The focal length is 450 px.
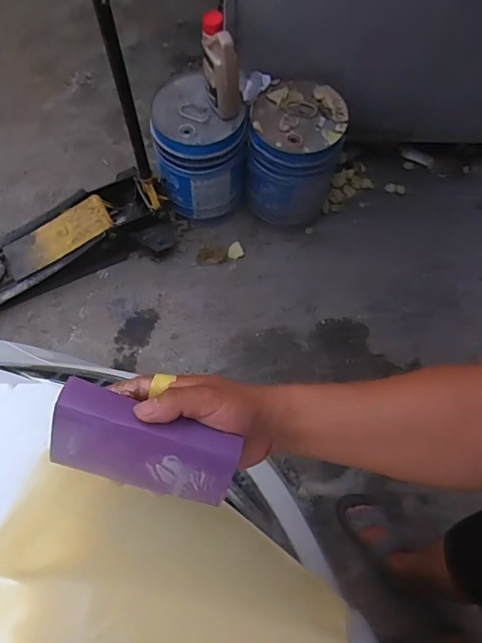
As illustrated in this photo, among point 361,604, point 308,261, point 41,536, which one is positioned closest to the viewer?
point 41,536

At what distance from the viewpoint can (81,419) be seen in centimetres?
31.3

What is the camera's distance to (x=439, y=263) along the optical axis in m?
1.531

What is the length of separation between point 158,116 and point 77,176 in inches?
21.23

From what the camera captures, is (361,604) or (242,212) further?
(242,212)

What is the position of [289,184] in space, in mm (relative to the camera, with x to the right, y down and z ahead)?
(136, -382, 1320)

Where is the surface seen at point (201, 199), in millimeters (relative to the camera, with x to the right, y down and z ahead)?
(-121, -361, 1380)

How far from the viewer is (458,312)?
1461 millimetres

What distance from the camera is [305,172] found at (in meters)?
1.281

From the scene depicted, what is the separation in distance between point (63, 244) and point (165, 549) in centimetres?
113.7

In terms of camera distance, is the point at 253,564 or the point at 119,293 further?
the point at 119,293

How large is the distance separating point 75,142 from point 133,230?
21.53 inches

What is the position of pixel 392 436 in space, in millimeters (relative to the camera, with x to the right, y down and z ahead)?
(115, 87, 339)

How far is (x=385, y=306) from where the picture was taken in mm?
1458

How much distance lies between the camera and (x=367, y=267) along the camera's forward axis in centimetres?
151.3

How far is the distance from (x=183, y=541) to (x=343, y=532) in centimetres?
84.8

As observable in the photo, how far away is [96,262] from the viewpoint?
1.391 metres

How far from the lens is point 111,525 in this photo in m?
0.368

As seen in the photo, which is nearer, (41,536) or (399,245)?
(41,536)

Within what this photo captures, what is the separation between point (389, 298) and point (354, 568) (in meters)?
0.818

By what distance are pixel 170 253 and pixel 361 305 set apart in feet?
2.080

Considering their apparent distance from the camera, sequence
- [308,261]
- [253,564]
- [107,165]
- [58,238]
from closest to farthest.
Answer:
[253,564] < [58,238] < [308,261] < [107,165]

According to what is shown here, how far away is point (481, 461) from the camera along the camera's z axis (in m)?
0.324
